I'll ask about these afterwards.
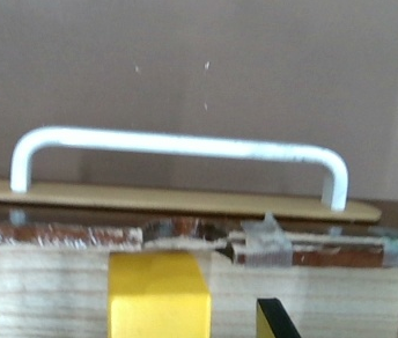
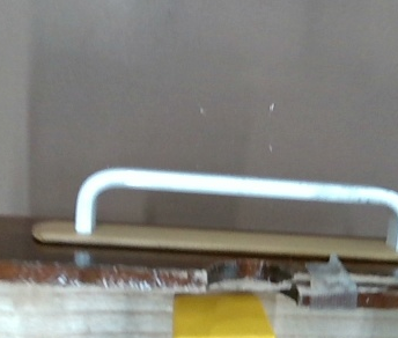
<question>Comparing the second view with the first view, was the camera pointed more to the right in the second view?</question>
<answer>no</answer>
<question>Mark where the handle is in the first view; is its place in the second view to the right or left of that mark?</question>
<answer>right</answer>
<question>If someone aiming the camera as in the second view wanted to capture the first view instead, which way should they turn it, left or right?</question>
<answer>right</answer>
